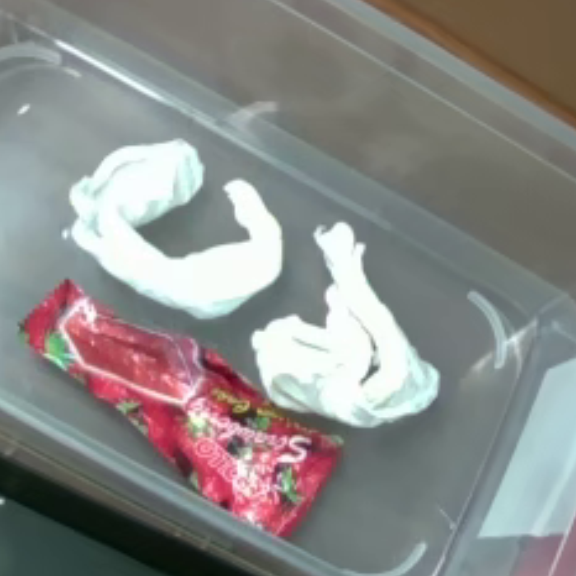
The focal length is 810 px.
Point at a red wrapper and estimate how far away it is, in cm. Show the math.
Pixel: (243, 451)
Edge pixels: (41, 305), (312, 496)
Span in the image = sqrt((312 - 41)^2 + (496 - 305)^2) = 332 px
True span ≈ 13.3 cm
Distance = focal length * true span / span in the image = 810 * 13.3 / 332 = 32.4 cm
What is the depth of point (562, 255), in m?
0.351
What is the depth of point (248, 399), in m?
0.326
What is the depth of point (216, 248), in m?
0.331
